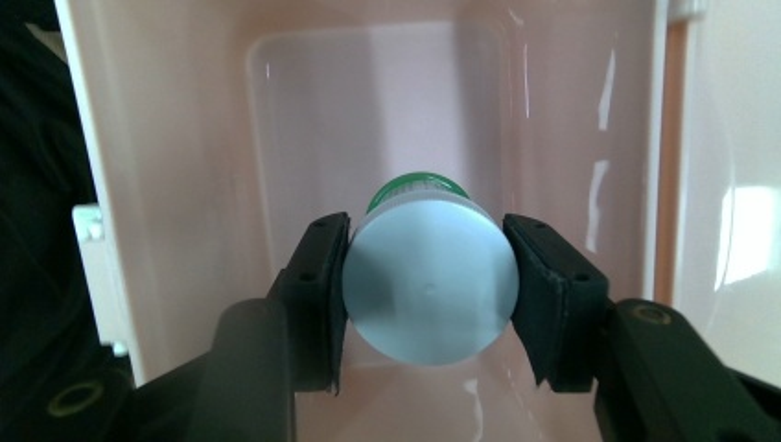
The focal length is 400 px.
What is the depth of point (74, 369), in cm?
30.3
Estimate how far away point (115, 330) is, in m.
0.119
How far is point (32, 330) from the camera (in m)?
0.279
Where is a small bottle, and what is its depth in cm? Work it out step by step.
Position in the image: (430, 280)
Opposite edges: (366, 217), (491, 342)
Size in the image = sqrt((491 - 366)^2 + (342 - 217)^2) = 177 px
Actual size: about 4.0 cm
Distance from the camera = focal length * actual size / size in the image = 400 * 4.0 / 177 = 9.0 cm
